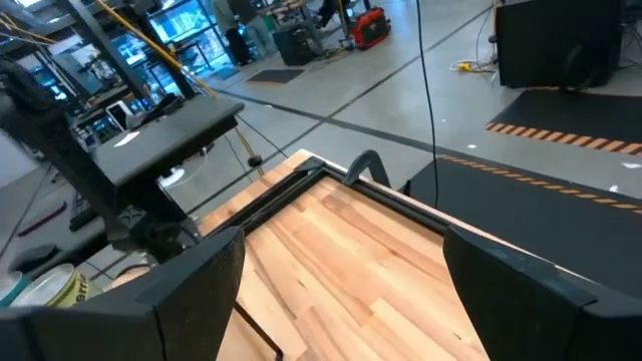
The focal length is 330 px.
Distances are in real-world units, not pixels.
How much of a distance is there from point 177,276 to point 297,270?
1.665 feet

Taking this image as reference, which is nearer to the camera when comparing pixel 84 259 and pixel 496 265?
pixel 496 265

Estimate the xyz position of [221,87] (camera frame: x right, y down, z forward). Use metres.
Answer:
(-1.736, -1.706, 5.839)

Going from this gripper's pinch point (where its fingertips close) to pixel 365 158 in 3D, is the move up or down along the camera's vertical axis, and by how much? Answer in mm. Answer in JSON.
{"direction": "up", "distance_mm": 68}

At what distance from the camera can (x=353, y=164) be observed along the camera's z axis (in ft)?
2.20

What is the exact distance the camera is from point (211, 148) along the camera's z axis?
3.68 meters

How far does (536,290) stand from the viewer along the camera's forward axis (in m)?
0.07

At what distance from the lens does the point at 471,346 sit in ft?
1.20

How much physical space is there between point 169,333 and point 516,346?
77 mm

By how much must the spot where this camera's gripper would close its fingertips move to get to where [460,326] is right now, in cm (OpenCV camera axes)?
(16.0, 15.3, 27.8)

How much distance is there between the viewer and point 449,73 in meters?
2.90

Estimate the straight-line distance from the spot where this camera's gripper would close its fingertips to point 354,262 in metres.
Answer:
0.43

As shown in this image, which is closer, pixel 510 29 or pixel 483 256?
pixel 483 256

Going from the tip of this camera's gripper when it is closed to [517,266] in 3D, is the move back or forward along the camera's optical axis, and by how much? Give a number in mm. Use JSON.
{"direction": "back", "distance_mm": 34}

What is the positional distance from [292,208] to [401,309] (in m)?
0.34

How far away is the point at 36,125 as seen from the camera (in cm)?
45.6

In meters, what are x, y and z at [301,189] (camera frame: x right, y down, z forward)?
(-0.037, 0.014, 0.736)

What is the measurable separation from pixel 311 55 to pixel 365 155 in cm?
484.9

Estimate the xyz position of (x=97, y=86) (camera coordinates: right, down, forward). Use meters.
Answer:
(-2.396, -1.046, 3.518)

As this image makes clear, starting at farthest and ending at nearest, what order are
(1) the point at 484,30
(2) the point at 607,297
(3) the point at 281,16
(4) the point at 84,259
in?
(3) the point at 281,16 → (1) the point at 484,30 → (4) the point at 84,259 → (2) the point at 607,297

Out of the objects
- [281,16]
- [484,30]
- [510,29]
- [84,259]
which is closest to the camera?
[84,259]

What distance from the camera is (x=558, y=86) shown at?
207.2 cm

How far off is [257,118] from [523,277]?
4057mm

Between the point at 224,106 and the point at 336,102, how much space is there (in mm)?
2468

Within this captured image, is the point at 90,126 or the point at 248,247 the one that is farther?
the point at 90,126

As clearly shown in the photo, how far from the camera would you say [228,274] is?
9.1 cm

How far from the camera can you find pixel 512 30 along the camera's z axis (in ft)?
6.70
